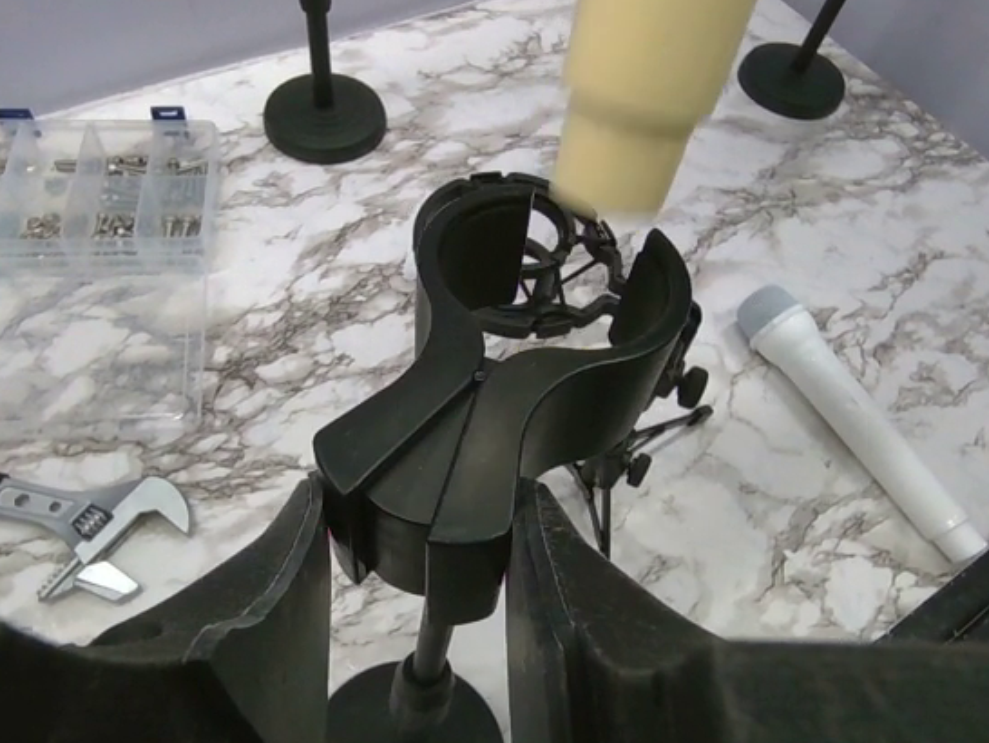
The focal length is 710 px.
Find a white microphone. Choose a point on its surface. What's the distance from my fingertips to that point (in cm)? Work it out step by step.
Where the fingertips would meet: at (436, 502), depth: about 14.9 cm
White microphone: at (781, 330), depth: about 52.2 cm
Ahead = object depth - fingertip depth = 52.2 - 14.9 = 37.3 cm
Right of the fingertips: about 23.9 cm
Down from the fingertips: about -7.9 cm
Total distance = sqrt(ahead^2 + right^2 + down^2) = sqrt(37.3^2 + 23.9^2 + (-7.9)^2) = 45.0 cm
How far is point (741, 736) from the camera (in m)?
0.034
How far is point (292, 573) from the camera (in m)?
0.095
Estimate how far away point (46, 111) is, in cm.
62.5
